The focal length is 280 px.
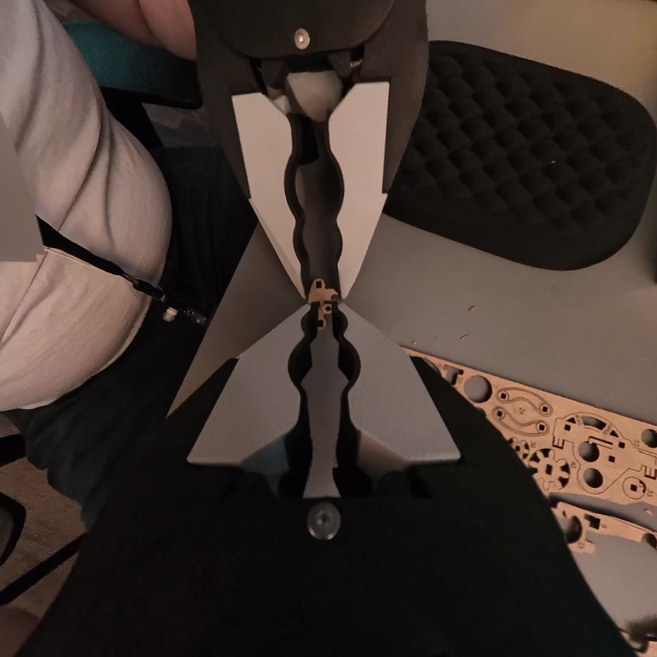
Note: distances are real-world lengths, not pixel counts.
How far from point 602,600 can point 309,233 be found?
0.857 feet

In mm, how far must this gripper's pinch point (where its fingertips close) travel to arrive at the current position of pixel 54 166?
226

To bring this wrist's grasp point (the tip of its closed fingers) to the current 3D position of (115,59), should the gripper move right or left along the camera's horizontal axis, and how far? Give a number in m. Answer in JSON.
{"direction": "left", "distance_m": 0.257}

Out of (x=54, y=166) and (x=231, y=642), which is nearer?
(x=231, y=642)

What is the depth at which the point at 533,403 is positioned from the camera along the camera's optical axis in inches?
6.26

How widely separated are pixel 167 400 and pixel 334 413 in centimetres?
22.6

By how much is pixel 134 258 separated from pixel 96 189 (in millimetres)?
60

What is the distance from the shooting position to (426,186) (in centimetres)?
16.5

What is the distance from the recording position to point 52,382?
9.95 inches

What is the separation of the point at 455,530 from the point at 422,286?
0.480 feet

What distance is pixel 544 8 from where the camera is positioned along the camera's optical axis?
203 millimetres

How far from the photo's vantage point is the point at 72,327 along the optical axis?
0.235 metres

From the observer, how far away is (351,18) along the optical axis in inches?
3.82

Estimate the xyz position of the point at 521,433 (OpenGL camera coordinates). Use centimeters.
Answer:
(11.0, -5.9, -15.6)

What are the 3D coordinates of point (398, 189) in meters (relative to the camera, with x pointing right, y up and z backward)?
(0.043, 0.085, -0.168)

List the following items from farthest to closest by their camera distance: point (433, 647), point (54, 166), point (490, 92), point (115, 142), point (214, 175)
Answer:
point (214, 175) > point (115, 142) > point (54, 166) > point (490, 92) > point (433, 647)

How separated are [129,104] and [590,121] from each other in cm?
54.5

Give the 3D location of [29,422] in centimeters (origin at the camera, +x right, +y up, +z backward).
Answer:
(-33.0, -10.4, -30.5)

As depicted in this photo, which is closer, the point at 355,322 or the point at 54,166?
the point at 355,322

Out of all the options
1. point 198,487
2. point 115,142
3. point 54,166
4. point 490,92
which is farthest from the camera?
point 115,142

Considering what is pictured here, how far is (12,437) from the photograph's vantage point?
0.417 m

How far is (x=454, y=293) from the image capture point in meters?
0.174

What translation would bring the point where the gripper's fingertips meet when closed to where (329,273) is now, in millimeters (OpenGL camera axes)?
(2, 23, -27)

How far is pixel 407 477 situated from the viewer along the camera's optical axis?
6.2 centimetres

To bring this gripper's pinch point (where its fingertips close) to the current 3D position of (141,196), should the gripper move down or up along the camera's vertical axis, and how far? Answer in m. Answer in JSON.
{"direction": "up", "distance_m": 0.114}

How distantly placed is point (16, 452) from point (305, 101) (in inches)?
24.05

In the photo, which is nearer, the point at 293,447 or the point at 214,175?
the point at 293,447
